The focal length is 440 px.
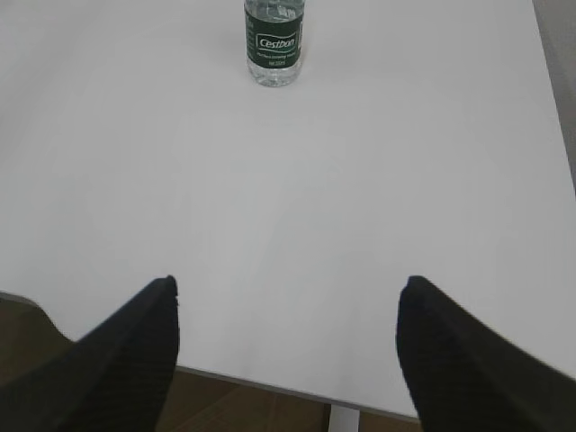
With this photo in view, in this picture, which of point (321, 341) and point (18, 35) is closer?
point (321, 341)

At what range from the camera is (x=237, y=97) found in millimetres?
481

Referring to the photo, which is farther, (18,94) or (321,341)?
(18,94)

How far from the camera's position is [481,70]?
20.56 inches

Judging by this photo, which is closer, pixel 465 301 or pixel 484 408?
pixel 484 408

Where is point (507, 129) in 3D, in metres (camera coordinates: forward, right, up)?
(0.468, 0.228, 0.074)

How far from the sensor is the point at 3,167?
411 millimetres

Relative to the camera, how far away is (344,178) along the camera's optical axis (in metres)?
0.421

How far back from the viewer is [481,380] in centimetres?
7.7

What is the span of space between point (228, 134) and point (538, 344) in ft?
1.068

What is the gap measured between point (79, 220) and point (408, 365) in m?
0.344

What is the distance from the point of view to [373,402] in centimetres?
30.7

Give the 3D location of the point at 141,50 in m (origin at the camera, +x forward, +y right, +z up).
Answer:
(0.519, -0.173, 0.174)

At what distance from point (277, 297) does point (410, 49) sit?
1.188ft

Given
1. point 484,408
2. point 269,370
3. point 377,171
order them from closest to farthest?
point 484,408
point 269,370
point 377,171

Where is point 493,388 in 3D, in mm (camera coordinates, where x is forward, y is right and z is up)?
(73, 33, -31)

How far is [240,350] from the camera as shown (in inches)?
12.76

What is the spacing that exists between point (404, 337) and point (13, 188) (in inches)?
15.74

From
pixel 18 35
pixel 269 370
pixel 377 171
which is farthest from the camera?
pixel 18 35

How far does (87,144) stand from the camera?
1.418ft

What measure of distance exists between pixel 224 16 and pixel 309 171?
0.269 meters

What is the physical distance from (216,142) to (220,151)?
13 millimetres

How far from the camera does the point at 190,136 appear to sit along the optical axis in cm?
44.4
